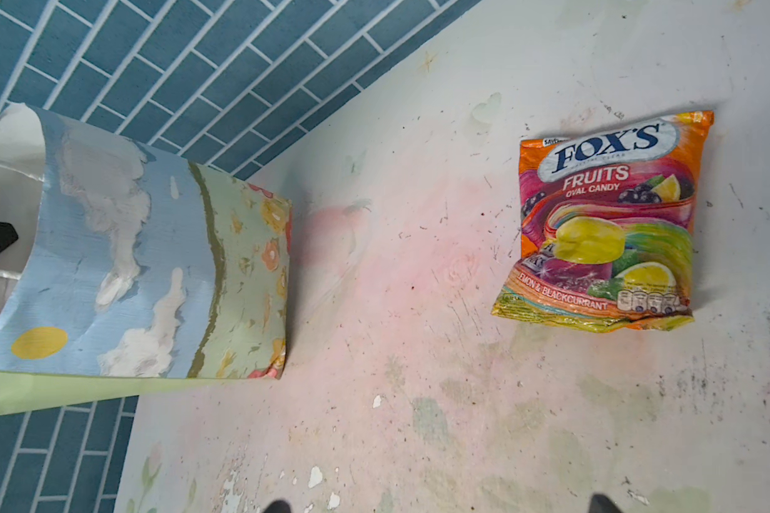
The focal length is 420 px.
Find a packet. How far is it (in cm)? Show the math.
Pixel: (608, 229)
Opposite edges: (590, 330), (611, 132)
Apparent size = sqrt((611 - 590)^2 + (330 - 132)^2) = 199 px
Actual size ≈ 13.3 cm
Depth = focal length * actual size / apparent size = 420 * 13.3 / 199 = 28.1 cm
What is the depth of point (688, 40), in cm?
32.1
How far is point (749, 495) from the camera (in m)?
0.224
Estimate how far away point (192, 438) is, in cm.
58.5
